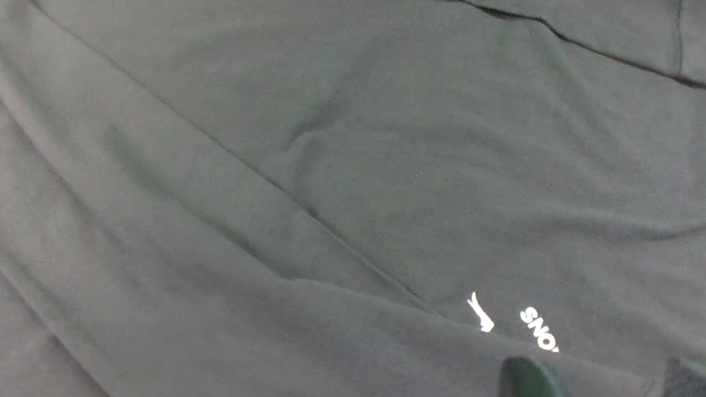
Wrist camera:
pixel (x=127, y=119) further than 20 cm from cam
yes

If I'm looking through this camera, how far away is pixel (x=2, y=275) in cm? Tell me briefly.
About 37.2 cm.

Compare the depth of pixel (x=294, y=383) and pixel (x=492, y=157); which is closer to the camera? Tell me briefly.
pixel (x=294, y=383)

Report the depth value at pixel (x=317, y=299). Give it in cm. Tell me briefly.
Approximately 37.8 cm.

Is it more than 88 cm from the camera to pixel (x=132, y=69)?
no

